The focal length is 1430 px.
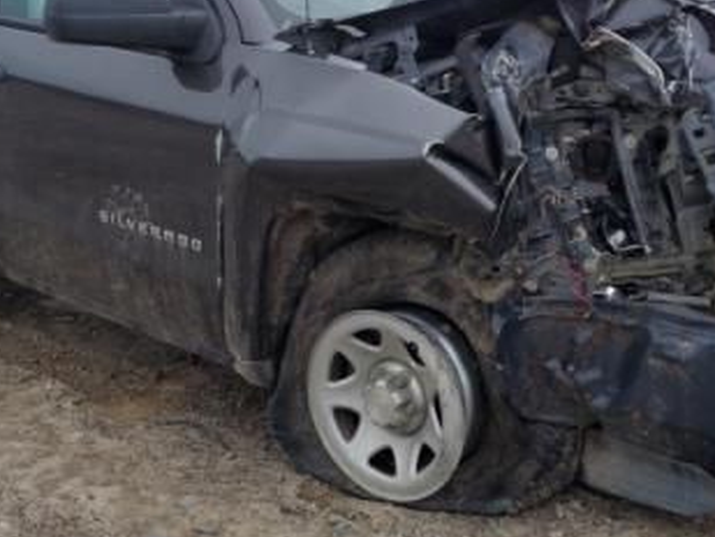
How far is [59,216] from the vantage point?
4.58 meters

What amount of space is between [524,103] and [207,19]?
3.32 feet

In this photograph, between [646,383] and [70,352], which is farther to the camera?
[70,352]

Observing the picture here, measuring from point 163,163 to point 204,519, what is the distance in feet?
3.32

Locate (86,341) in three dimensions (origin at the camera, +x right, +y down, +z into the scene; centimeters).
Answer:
(-105, 28, 556)

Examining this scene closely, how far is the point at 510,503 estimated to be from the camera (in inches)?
147

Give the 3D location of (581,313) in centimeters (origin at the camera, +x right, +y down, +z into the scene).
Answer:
(54, 11, 341)

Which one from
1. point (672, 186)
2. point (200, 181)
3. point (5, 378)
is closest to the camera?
point (672, 186)

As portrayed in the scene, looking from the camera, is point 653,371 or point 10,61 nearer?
point 653,371

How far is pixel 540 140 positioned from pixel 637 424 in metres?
0.72

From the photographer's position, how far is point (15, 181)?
4.72m

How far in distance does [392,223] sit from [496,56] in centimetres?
51

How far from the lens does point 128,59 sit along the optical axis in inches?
167

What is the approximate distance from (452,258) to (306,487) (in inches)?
35.8

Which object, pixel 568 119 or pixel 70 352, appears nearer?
pixel 568 119

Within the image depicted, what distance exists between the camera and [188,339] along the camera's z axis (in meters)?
4.32

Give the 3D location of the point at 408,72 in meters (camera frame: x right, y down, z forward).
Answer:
(0.13, -0.50, 3.62)

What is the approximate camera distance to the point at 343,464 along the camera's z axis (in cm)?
395

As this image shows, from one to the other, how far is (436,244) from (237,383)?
1555 millimetres

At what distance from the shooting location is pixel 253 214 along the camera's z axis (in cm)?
388

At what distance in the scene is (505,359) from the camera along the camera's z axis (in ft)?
11.6

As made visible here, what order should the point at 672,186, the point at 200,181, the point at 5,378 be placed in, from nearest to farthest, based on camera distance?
the point at 672,186 → the point at 200,181 → the point at 5,378

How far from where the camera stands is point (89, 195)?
174 inches
